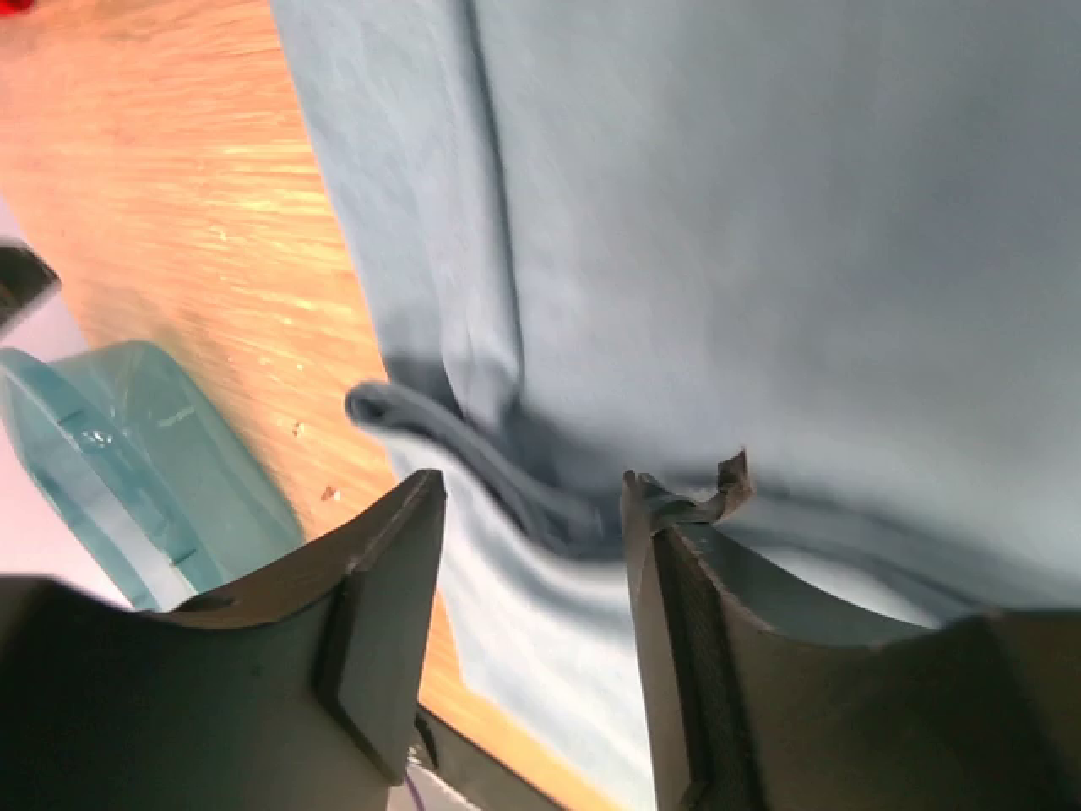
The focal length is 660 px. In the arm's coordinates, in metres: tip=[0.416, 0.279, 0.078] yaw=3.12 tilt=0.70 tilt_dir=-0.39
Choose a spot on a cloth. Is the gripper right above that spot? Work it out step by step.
Cloth: at (659, 237)
Spot straight below the gripper: (650, 383)
Gap right in the picture ≈ -0.002 m
Gap up in the picture ≈ 0.042 m
Picture right, in the arm's axes = (cos(yaw), sin(yaw)) = (cos(3.12), sin(3.12)) = (-1.000, 0.022)
Picture up, in the arm's axes = (-sin(yaw), cos(yaw)) = (-0.022, -1.000)
Move = gap right * picture right + gap up * picture up = -0.002 * (-1.000, 0.022) + 0.042 * (-0.022, -1.000) = (0.001, -0.042) m
Target = tip + move = (0.416, 0.279) + (0.001, -0.042) = (0.417, 0.237) m
Distance to move = sqrt(0.001^2 + (-0.042)^2) = 0.042 m
Lined up (within 0.02 m)? 0.042 >= 0.02, so no
